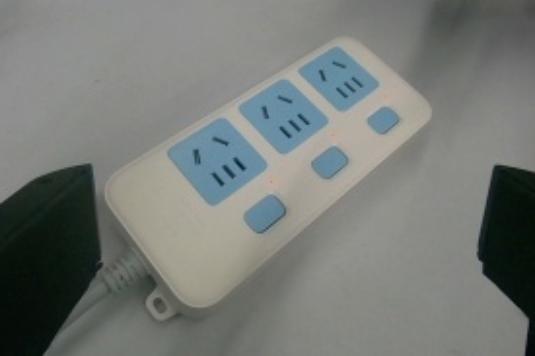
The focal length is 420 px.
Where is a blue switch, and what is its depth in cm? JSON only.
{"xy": [267, 213], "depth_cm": 18.3}
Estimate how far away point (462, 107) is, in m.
0.269
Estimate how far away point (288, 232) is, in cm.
18.1
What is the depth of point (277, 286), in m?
0.197
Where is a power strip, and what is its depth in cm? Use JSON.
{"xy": [224, 193], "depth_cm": 18.4}
